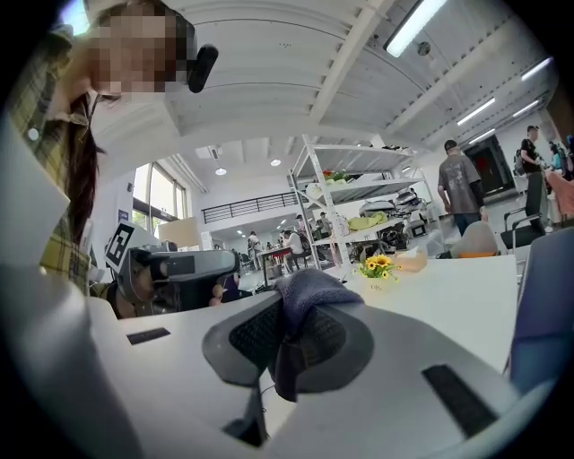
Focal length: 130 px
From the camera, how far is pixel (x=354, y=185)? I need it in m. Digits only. 1.13
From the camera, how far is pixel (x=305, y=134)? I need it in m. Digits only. 1.12
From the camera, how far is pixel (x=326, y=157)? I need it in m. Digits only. 1.33
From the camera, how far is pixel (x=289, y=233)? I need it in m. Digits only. 3.12
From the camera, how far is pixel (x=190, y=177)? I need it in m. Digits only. 5.13
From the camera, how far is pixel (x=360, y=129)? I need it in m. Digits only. 2.10
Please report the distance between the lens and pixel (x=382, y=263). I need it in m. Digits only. 0.55
